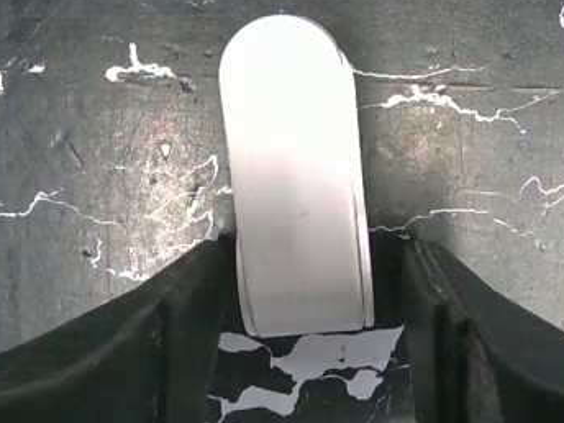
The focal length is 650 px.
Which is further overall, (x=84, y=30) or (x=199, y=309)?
(x=84, y=30)

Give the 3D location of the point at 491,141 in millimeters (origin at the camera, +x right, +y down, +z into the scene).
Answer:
(50, -17, 149)

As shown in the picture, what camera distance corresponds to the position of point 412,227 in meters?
0.15

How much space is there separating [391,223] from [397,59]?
0.04 m

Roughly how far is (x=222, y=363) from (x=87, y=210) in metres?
0.05

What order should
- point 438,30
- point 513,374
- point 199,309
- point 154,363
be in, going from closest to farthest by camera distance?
point 513,374
point 154,363
point 199,309
point 438,30

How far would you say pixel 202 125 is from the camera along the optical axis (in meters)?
0.15

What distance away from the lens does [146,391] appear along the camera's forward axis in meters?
0.09

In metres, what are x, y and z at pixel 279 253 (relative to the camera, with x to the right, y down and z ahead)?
(0.000, 0.008, 0.126)

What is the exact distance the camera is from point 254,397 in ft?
0.52

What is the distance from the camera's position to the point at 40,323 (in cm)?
16.2

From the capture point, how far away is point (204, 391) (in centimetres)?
12.6

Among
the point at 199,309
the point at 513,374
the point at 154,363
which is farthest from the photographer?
the point at 199,309

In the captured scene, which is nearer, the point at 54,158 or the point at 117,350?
the point at 117,350

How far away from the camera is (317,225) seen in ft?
0.41

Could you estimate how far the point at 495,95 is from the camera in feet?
0.48

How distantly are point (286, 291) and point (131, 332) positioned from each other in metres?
0.04

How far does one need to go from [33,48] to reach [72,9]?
0.043 feet

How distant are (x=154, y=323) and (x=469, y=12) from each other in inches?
3.99

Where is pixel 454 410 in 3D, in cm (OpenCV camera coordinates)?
(2.4, 2.8, 8.9)

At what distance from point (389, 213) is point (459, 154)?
0.02m

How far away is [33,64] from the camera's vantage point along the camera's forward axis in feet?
0.51

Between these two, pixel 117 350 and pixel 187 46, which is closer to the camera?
pixel 117 350
